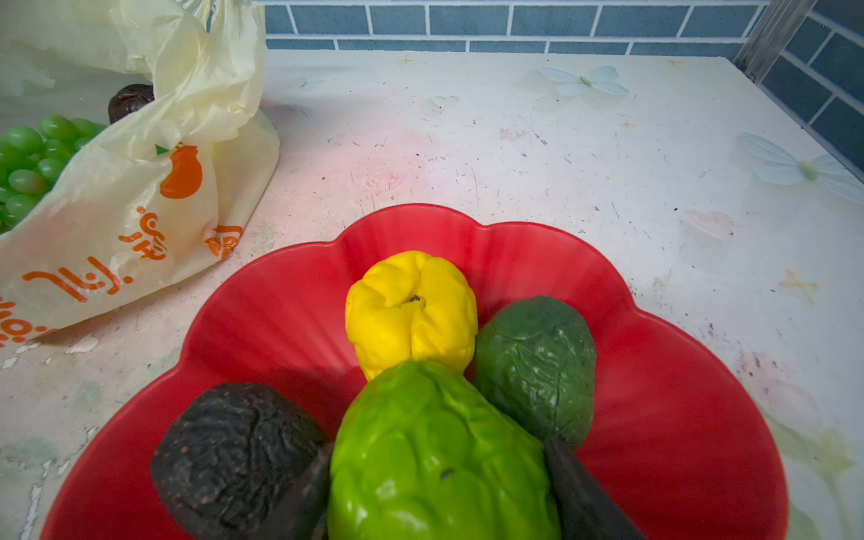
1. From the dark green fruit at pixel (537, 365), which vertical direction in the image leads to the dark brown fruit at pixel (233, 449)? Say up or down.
Down.
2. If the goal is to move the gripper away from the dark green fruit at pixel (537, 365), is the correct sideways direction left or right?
Left.
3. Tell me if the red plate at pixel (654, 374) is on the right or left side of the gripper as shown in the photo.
Right.
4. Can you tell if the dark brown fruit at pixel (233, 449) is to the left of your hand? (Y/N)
Y.
